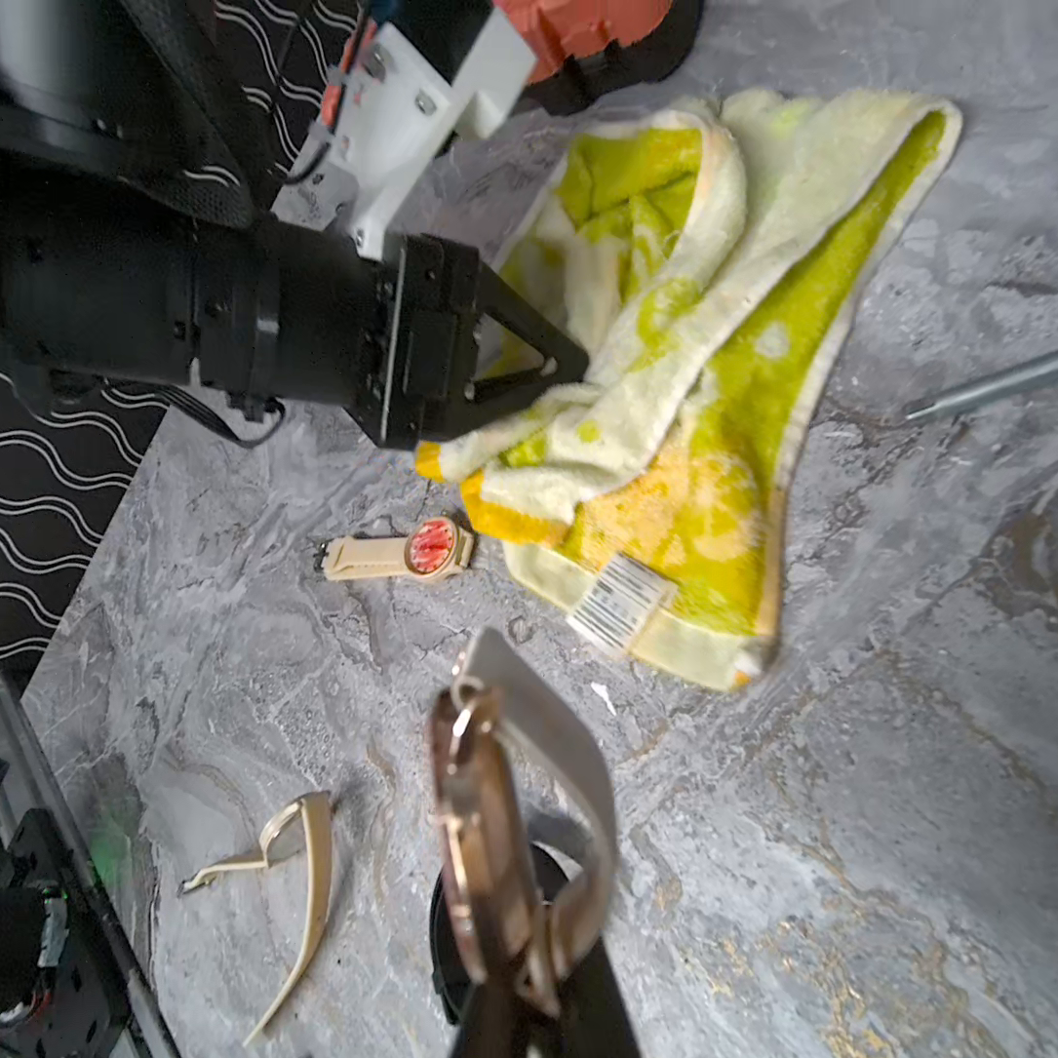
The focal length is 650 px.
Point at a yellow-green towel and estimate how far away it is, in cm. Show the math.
Location: (702, 237)
Opposite edges: (577, 603), (761, 91)
Apparent span = sqrt((761 - 577)^2 + (603 - 91)^2) = 544 px
True span ≈ 22.6 cm
Distance from the camera = focal length * true span / apparent span = 650 * 22.6 / 544 = 27.0 cm
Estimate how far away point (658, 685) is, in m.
0.244
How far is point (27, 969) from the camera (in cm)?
37.6
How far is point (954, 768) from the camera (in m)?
0.187
